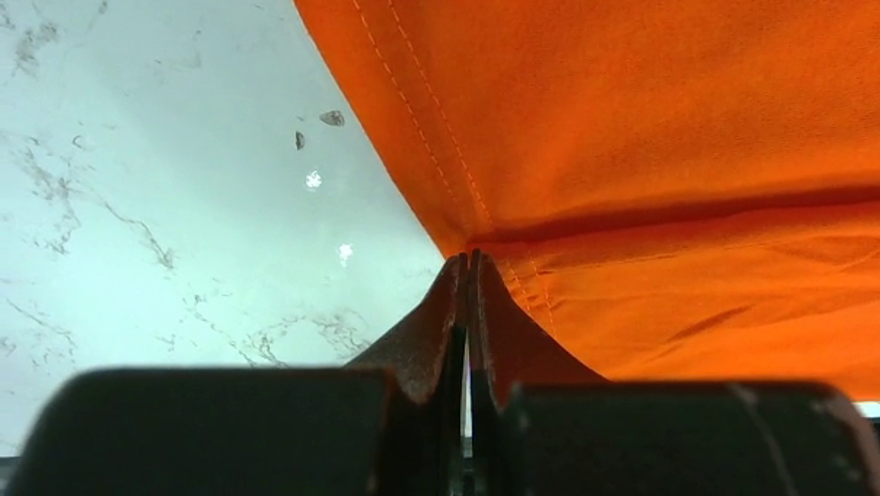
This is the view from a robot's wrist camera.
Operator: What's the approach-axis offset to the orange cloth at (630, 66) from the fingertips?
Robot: 0.014 metres
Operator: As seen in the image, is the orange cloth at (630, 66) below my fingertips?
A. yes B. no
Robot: B
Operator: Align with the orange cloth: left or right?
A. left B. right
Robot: B
